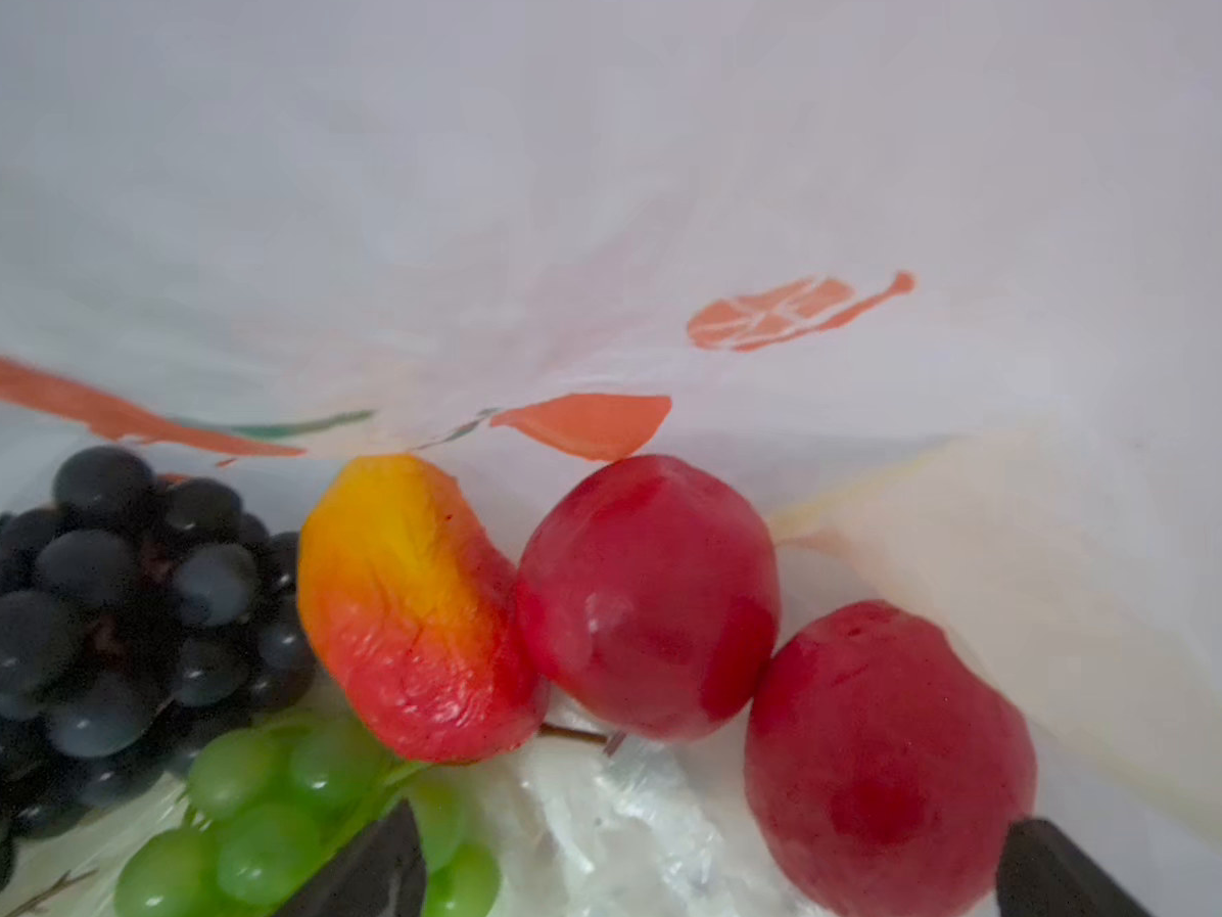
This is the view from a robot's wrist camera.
**Question:** Actual length of the red-yellow mango, please. I need it in centimetres. Just the number.
**Answer:** 7.5

**Question:** depth from camera for the red-yellow mango
I need it in centimetres. Just the number.
**Answer:** 15.5

